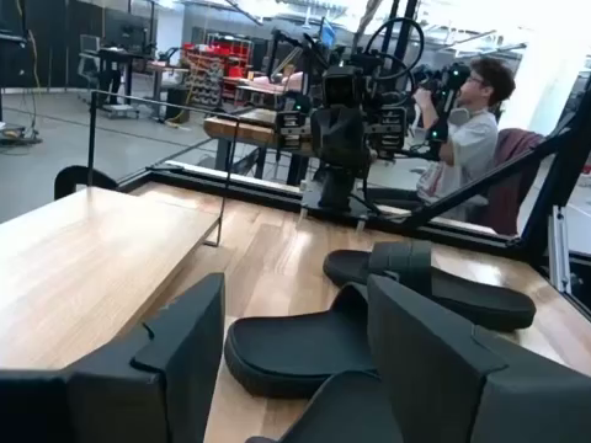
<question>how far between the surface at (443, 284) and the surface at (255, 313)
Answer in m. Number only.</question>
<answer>0.251</answer>
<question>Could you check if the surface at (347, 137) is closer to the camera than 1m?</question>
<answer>Yes</answer>
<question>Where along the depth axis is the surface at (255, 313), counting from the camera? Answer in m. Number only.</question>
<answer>0.428</answer>
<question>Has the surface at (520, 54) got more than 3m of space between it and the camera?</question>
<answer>Yes</answer>
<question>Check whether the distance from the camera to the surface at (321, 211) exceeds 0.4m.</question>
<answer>Yes</answer>
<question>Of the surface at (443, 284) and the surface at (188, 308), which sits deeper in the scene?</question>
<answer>surface at (443, 284)</answer>
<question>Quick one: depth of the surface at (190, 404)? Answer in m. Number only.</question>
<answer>0.072</answer>
